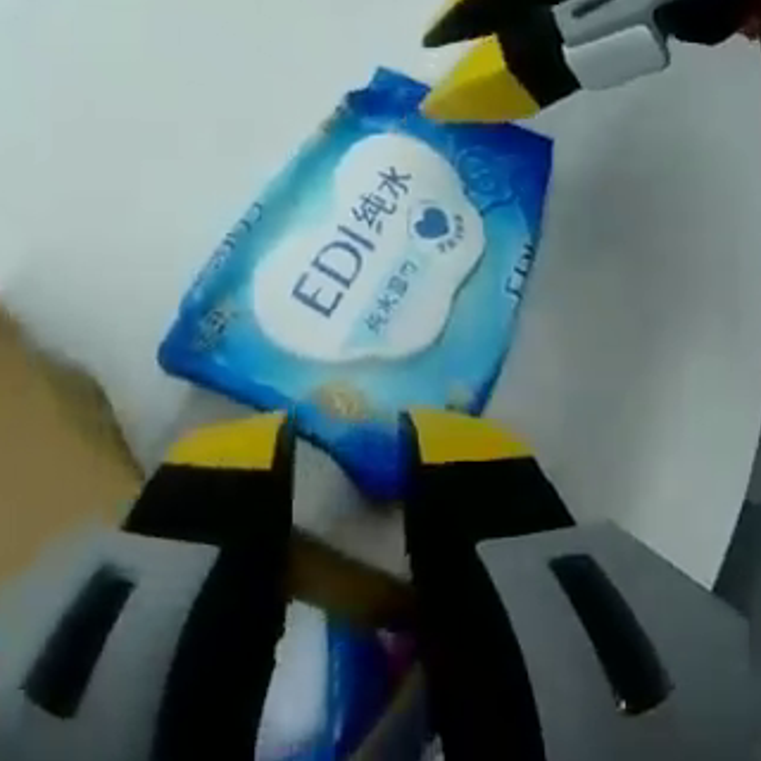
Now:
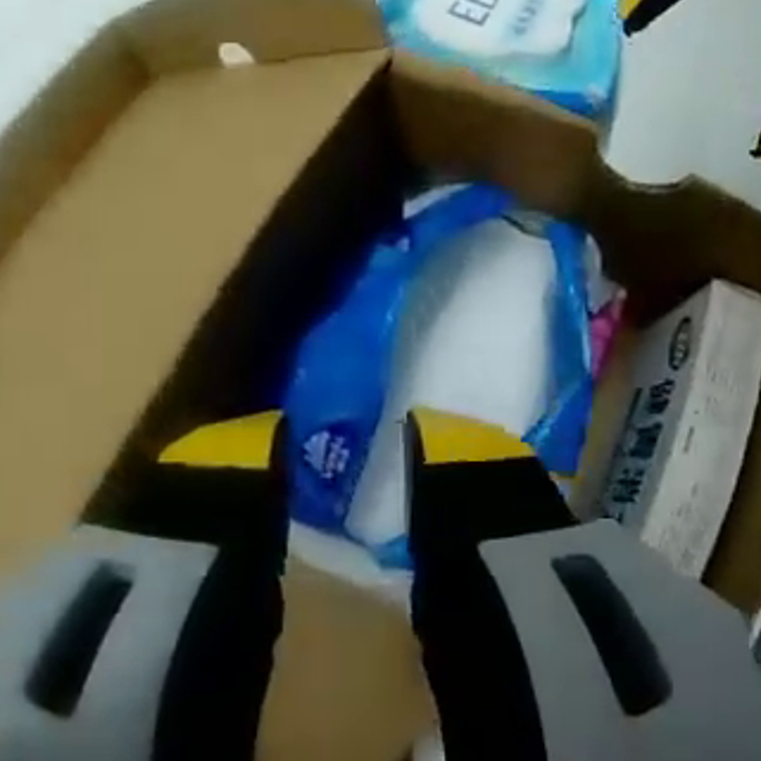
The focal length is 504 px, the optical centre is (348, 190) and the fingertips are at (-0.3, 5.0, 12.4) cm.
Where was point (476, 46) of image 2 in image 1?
[315, 349]
